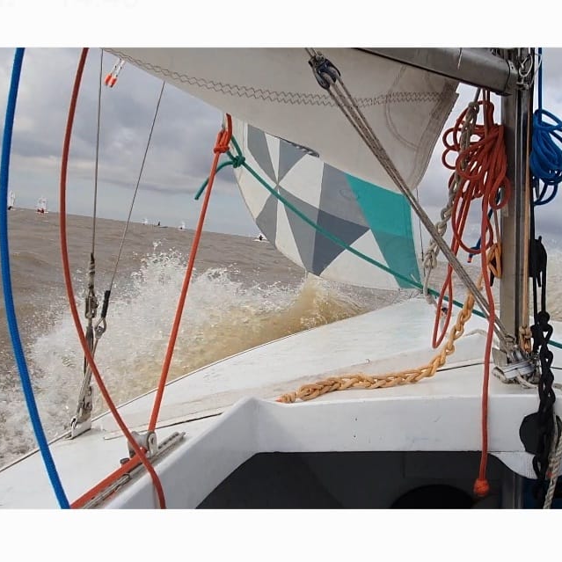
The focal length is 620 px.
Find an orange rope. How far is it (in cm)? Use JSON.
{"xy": [75, 310], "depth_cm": 130.3}
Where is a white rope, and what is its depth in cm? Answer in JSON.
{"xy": [558, 444], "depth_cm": 160.2}
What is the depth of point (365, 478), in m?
2.000
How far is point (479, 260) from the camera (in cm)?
189.9
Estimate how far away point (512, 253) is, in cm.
174.2
